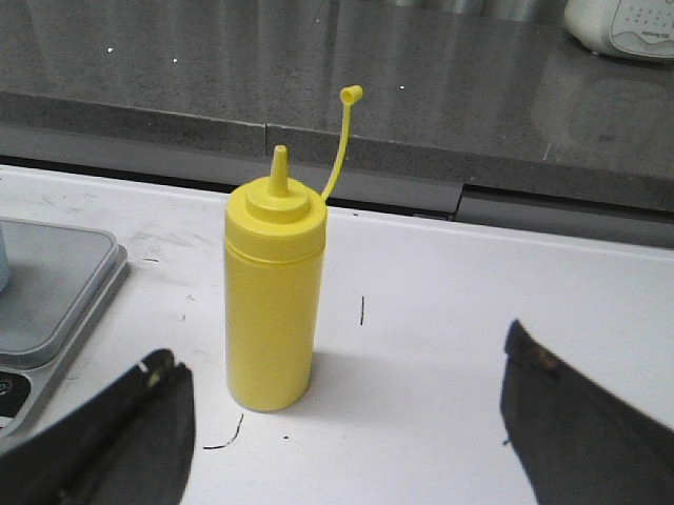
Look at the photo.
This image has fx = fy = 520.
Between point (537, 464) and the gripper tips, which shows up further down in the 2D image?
point (537, 464)
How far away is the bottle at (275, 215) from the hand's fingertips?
roughly 18.2 cm
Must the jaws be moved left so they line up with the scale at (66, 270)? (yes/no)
yes
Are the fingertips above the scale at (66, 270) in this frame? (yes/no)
no
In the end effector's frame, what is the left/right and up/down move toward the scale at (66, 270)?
left by 22.3 cm, down by 10.2 cm
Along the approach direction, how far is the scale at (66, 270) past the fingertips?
roughly 29.2 cm
